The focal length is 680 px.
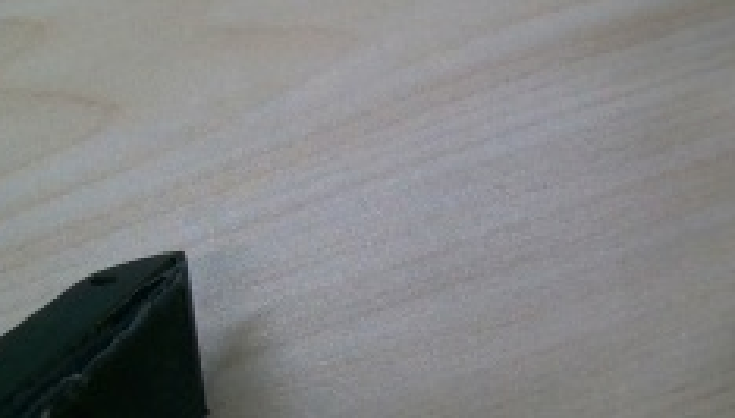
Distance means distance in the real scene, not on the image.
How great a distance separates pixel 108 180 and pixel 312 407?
51 mm

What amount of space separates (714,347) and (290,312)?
6.3cm

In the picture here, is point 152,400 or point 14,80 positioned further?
point 14,80

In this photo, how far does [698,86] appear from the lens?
11.0 centimetres

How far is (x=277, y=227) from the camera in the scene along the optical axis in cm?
11.1

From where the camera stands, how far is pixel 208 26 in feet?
0.422

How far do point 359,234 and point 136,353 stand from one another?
0.041 meters

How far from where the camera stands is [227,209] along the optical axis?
0.113 m

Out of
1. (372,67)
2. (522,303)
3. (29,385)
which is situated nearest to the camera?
(29,385)

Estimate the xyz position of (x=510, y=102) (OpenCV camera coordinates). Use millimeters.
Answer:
(24, -18, 114)

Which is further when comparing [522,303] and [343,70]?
[343,70]

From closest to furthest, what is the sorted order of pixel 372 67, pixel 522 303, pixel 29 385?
pixel 29 385 → pixel 522 303 → pixel 372 67

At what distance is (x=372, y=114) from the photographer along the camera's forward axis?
0.383 ft

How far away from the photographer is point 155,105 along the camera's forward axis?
12.3 cm

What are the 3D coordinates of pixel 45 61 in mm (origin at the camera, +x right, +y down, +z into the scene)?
(-55, -25, 130)

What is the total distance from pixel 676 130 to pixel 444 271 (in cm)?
4.6

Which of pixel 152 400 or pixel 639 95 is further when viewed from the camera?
pixel 639 95

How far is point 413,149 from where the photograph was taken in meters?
0.113

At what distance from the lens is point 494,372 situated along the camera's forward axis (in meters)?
0.097

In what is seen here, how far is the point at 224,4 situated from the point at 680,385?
0.332ft

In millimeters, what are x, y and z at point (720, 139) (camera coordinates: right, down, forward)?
(58, -12, 106)

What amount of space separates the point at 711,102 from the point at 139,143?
96 mm

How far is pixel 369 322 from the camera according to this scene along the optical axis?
10.2 cm
